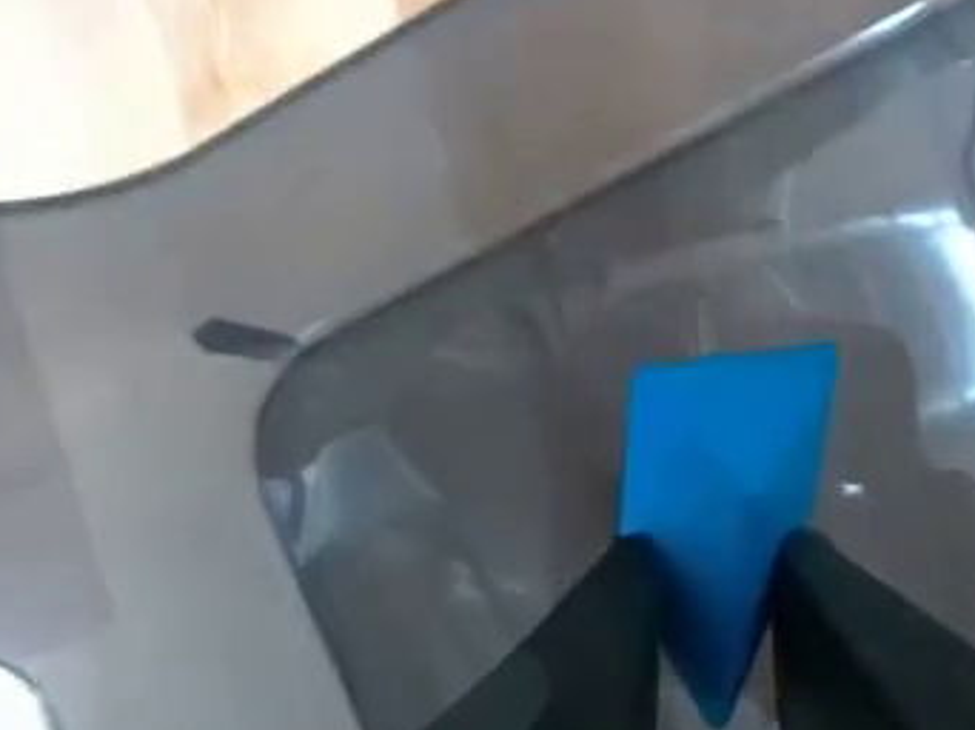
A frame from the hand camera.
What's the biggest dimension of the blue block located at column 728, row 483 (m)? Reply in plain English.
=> In the real world, the longest dimension of the blue block located at column 728, row 483 is about 0.037 m.
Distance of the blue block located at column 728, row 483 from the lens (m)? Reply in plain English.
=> The distance from the camera to the blue block located at column 728, row 483 is 0.100 m.
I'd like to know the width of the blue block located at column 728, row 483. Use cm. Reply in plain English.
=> The blue block located at column 728, row 483 has a width of 1.9 cm.
